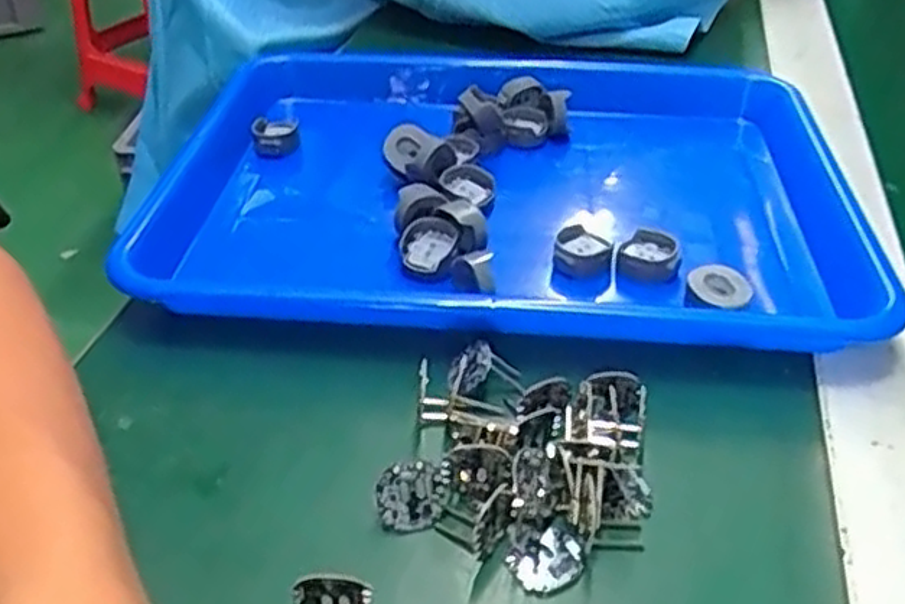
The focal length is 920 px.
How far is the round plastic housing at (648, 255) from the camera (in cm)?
42.6
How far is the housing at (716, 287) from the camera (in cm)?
39.9
